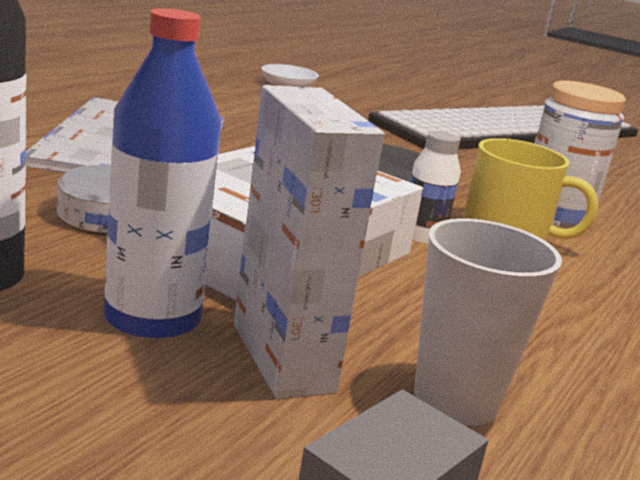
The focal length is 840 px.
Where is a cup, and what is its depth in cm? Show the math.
Location: (478, 314)
Edge pixels: (423, 298), (527, 342)
Apparent size = sqrt((527 - 423)^2 + (342 - 298)^2) = 113 px
True size: about 6.7 cm
Depth = focal length * true size / apparent size = 840 * 6.7 / 113 = 49.8 cm
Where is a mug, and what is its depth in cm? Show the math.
Location: (524, 188)
Edge pixels: (473, 174), (597, 208)
Apparent size = sqrt((597 - 473)^2 + (208 - 174)^2) = 129 px
True size: about 11.8 cm
Depth = focal length * true size / apparent size = 840 * 11.8 / 129 = 76.8 cm
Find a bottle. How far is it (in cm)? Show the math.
Location: (436, 181)
Edge pixels: (422, 242), (444, 132)
Apparent size = sqrt((444 - 422)^2 + (242 - 132)^2) = 112 px
True size: about 10.4 cm
Depth = focal length * true size / apparent size = 840 * 10.4 / 112 = 78.0 cm
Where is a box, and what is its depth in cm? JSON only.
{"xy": [304, 236], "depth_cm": 47.6}
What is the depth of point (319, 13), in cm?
200.6
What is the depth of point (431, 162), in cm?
76.2
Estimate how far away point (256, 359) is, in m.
0.551
